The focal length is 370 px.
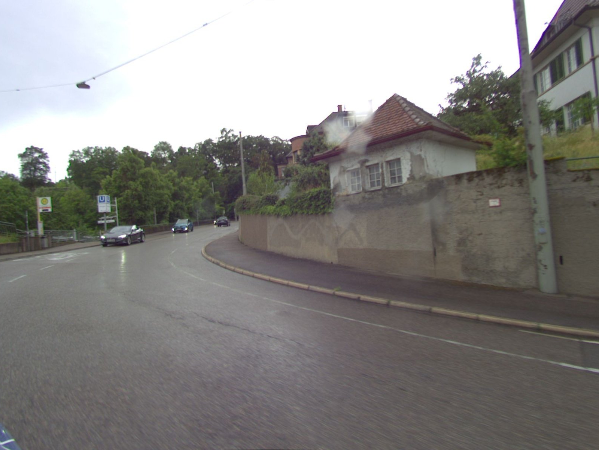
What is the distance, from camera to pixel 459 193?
10.6 metres

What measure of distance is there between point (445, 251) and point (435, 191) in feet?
5.56

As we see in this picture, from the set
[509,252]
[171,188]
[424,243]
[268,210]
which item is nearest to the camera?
[509,252]

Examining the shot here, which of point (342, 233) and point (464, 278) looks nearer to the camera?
point (464, 278)

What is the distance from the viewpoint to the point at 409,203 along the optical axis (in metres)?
11.2

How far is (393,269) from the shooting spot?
11.7m

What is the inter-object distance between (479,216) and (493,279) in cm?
160

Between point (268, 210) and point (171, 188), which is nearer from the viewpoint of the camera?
point (268, 210)

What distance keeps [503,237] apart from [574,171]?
80.9 inches

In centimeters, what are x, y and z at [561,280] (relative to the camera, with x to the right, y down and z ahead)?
(602, 124, 909)

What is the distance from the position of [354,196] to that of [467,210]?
3.49 metres

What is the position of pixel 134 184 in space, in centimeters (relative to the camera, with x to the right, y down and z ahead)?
(-1874, -442, 4114)

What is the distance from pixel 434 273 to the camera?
10.8 meters

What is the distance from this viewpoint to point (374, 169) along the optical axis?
40.3ft

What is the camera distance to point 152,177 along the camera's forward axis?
42427mm

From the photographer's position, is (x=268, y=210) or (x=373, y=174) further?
(x=268, y=210)

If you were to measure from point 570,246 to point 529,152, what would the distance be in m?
2.29

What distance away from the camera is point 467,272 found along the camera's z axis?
10351 mm

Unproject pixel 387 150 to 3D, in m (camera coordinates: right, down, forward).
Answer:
(2.70, -2.23, 11.74)

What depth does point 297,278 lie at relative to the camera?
35.9ft

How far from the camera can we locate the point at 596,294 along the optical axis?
8.71 meters

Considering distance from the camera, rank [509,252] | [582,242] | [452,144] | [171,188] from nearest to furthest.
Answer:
[582,242]
[509,252]
[452,144]
[171,188]

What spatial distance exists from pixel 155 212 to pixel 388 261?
128ft
